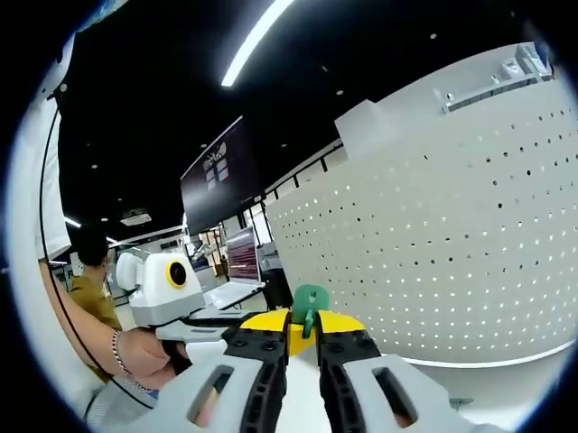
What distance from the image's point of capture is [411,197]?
0.694 ft

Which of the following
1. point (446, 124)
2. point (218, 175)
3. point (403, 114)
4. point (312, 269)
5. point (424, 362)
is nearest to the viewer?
point (446, 124)

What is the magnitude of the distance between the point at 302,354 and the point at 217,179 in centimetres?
71.7

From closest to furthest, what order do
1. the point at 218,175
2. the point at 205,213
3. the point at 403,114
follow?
the point at 218,175, the point at 205,213, the point at 403,114

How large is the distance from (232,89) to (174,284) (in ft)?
8.636

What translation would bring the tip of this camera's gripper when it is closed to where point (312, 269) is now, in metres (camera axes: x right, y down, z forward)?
(0.017, 0.046, 0.270)

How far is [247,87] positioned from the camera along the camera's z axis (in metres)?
2.001

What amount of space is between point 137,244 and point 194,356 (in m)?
7.435

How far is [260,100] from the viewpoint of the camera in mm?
2305

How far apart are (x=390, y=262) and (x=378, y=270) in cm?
2.5

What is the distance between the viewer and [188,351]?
0.308 feet

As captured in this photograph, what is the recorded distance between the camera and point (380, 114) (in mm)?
2346

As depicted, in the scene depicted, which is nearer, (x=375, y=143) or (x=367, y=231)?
(x=367, y=231)

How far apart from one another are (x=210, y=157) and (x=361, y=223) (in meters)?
0.750

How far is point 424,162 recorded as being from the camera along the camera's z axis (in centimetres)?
18.7

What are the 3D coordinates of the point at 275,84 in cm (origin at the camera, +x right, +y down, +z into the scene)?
(-33.0, -184.7, 207.0)

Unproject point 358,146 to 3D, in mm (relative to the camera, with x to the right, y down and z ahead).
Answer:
(897, -1151, 2677)

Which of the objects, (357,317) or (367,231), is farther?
(357,317)

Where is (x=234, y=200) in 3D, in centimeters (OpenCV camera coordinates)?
(-24.8, -8.0, 69.7)

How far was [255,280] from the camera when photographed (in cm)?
74.5

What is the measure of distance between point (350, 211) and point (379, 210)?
51mm

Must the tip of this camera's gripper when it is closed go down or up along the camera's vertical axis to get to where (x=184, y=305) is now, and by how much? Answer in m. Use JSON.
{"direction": "down", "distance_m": 0.024}

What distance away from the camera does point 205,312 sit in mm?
160

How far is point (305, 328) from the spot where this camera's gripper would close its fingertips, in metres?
0.024

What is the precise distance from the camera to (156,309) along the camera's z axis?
0.111 meters

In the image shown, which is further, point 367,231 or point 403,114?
point 403,114

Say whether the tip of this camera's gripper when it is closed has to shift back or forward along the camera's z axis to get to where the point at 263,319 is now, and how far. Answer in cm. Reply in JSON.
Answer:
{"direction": "back", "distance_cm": 4.1}
